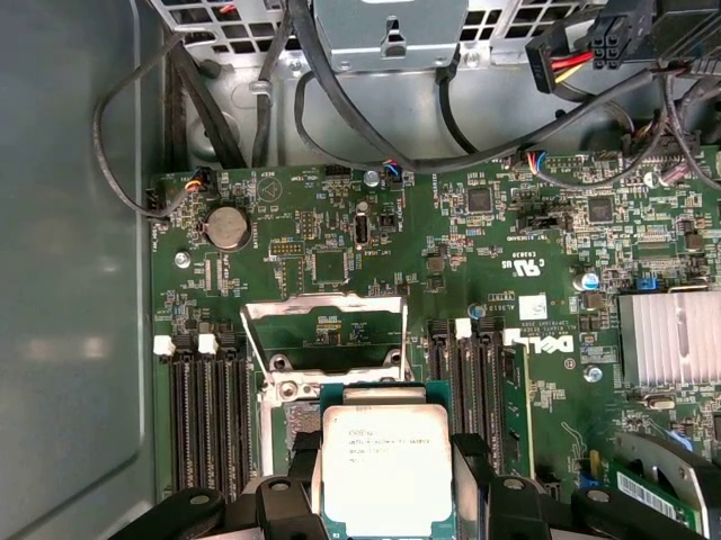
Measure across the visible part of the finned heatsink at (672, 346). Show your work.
True span ≈ 4.1 cm
Endpoints: (670, 294), (674, 384)
Span in the image = √((674 - 670)² + (384 - 294)²) = 90 px
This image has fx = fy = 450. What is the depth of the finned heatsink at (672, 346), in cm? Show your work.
Depth = focal length × true span / span in the image = 450 × 4.1 / 90 = 20.5 cm
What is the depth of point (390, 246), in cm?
21.6
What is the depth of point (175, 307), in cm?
21.7
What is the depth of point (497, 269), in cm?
21.4
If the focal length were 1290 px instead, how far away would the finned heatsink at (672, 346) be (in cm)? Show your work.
Depth = focal length × true span / span in the image = 1290 × 4.1 / 90 = 58.8 cm
